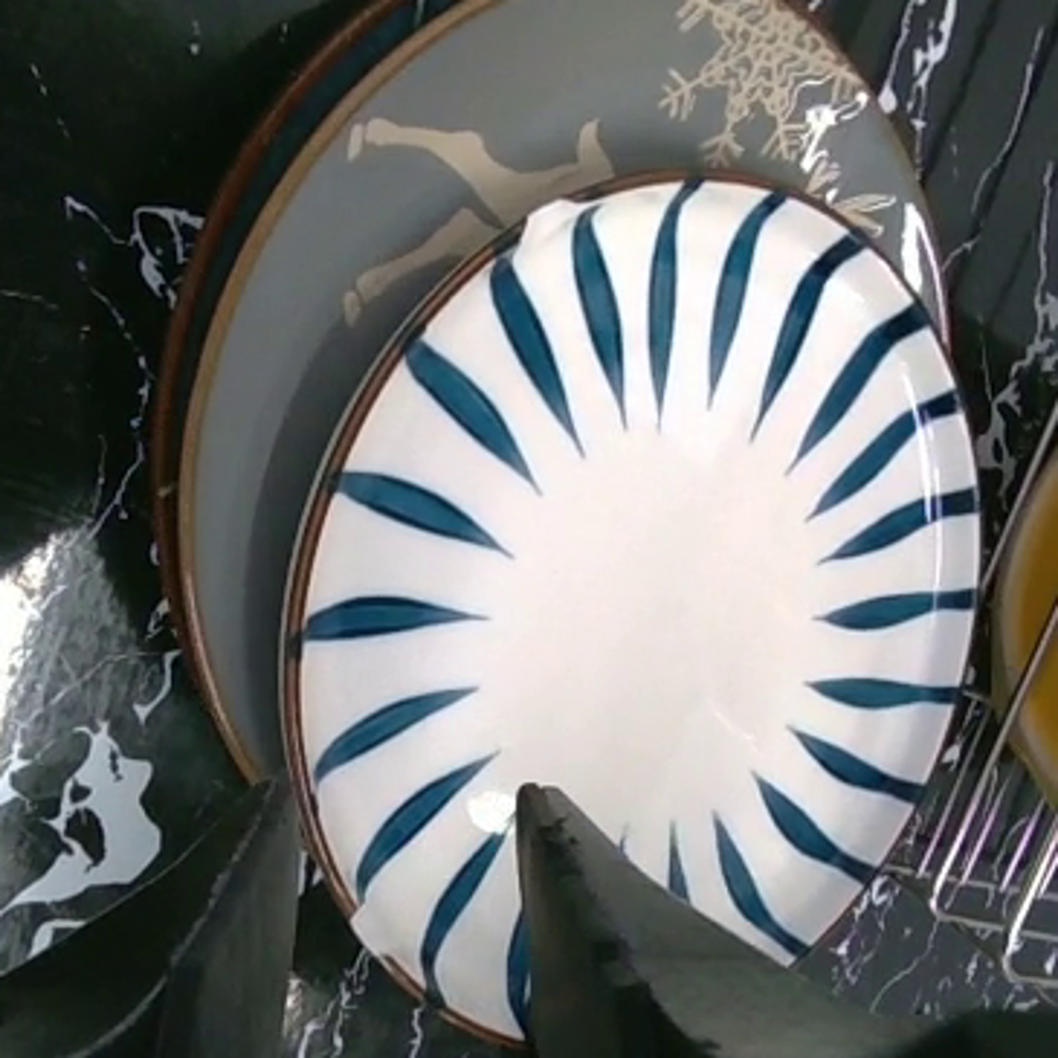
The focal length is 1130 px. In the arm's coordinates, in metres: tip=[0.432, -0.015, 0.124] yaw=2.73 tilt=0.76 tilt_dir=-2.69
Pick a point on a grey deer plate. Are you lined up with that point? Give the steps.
Grey deer plate: at (482, 152)
Where the gripper would land if lowered straight down: (203, 648)
Error right in the image ~ 0.064 m
Error up in the image ~ 0.090 m
Image right, in the arm's axes = (cos(yaw), sin(yaw)) = (cos(2.73), sin(2.73)) = (-0.916, 0.400)
Image up, in the arm's axes = (-sin(yaw), cos(yaw)) = (-0.400, -0.916)
Move = error right * image right + error up * image up = 0.064 * (-0.916, 0.400) + 0.090 * (-0.400, -0.916) = (-0.095, -0.057) m
Goal = tip + move = (0.432, -0.015) + (-0.095, -0.057) = (0.337, -0.072) m
Length of the move = sqrt((-0.095)**2 + (-0.057)**2) = 0.111 m
Lined up (within 0.02 m)? 0.111 >= 0.02, so no
